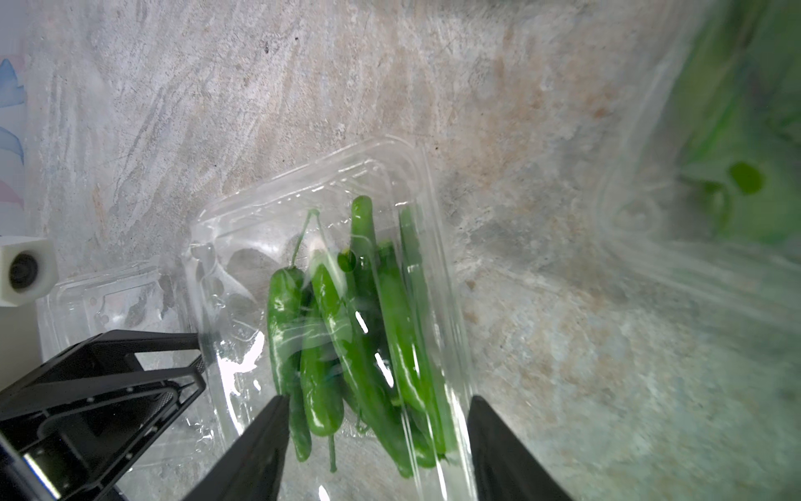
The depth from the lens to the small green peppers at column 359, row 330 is 14.1 centimetres.
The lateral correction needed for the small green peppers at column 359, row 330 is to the left.
